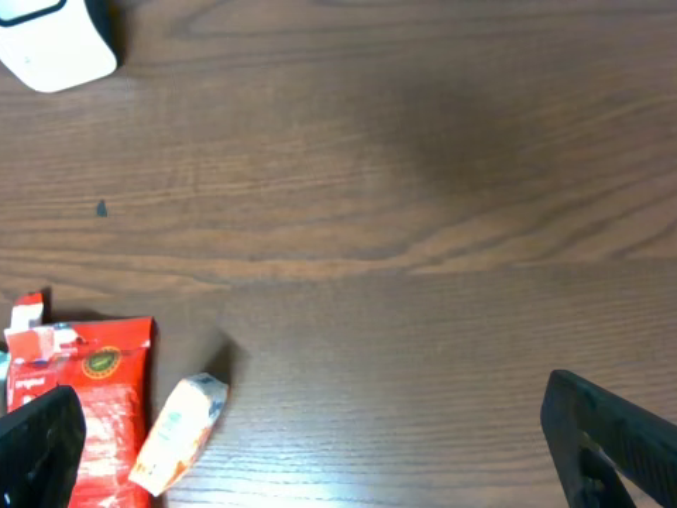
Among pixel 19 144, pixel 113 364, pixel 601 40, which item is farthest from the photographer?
pixel 19 144

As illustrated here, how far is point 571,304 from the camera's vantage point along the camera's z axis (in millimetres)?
340

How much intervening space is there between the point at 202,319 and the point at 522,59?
33.0cm

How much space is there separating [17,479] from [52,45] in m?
0.405

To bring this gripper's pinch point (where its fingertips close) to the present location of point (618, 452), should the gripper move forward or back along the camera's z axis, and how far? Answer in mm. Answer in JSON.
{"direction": "back", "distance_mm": 17}

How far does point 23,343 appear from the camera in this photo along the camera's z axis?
343mm

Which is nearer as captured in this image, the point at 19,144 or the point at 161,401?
the point at 161,401

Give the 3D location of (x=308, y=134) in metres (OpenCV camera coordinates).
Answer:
(-0.026, -0.099, 0.380)

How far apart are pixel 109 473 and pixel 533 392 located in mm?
305

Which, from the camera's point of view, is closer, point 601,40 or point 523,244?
point 523,244

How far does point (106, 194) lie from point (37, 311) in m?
0.114

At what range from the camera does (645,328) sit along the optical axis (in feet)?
1.094

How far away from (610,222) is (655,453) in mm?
322

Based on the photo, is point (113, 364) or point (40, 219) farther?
point (40, 219)

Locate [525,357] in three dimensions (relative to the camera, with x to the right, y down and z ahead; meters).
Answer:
(0.132, 0.074, 0.336)

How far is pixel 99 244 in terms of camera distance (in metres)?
0.376

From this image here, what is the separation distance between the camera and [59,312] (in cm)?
36.8

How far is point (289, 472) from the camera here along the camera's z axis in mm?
333

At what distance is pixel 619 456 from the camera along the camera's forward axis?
77 mm

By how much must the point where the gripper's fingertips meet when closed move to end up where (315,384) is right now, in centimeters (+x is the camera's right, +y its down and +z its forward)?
(-1.0, 6.3, 24.8)

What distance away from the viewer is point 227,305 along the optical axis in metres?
0.359

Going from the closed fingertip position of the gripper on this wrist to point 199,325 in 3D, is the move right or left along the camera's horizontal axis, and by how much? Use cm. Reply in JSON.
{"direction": "left", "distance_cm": 10.3}

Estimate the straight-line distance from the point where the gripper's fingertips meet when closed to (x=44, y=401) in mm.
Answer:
49

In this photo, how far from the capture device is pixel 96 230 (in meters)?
0.379

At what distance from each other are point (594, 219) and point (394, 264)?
5.87 inches

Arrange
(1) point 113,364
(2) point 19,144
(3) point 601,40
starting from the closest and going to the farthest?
(1) point 113,364 → (3) point 601,40 → (2) point 19,144

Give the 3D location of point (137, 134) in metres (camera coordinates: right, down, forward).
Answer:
(-0.179, -0.106, 0.393)
